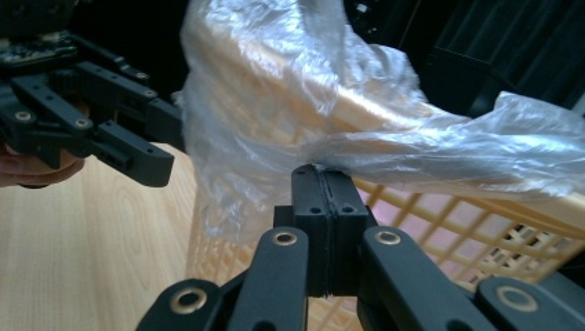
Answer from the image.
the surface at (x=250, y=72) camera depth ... 12.3 cm.
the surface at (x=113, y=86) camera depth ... 18.7 cm.
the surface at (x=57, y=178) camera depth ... 21.4 cm.
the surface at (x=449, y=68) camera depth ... 153.8 cm.
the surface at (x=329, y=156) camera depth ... 10.3 cm.
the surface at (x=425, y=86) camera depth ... 162.1 cm.
